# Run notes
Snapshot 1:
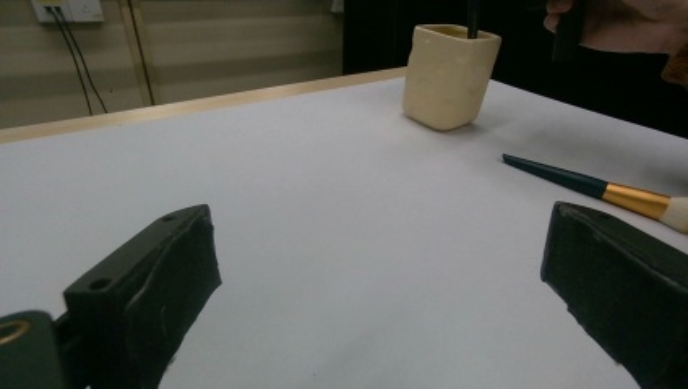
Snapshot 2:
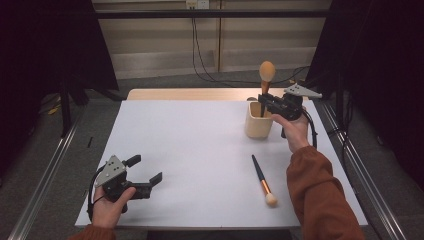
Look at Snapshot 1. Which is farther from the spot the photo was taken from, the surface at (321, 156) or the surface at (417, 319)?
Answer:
The surface at (321, 156) is further away.
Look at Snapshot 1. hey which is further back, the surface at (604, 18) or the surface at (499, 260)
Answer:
the surface at (604, 18)
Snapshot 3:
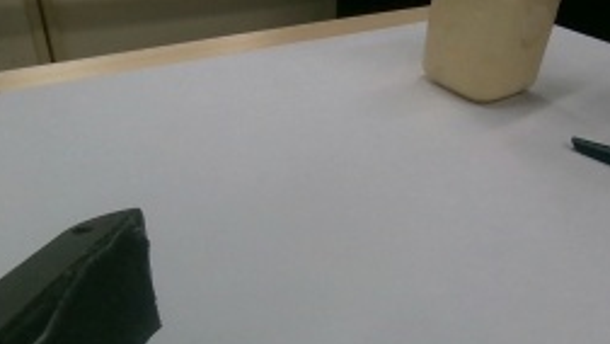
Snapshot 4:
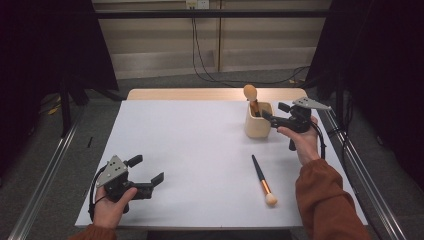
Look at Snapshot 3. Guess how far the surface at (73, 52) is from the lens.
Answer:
That's 58.5 inches.
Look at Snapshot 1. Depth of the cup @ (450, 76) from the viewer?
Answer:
Somewhere near 15.5 inches.
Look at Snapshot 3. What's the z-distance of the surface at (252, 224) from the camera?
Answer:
11.0 inches from the camera.
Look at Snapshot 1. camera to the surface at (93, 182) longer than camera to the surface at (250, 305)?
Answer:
yes
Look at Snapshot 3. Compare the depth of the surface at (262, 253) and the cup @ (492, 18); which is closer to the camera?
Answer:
The surface at (262, 253) is closer.
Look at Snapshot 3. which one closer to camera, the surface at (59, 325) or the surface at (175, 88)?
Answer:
The surface at (59, 325) is nearer the lens.
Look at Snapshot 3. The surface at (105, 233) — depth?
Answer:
I'd say 3.3 inches.
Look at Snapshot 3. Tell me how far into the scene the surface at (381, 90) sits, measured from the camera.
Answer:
The depth is 17.3 inches.
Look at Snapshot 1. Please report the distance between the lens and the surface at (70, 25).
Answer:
About 43.5 inches.
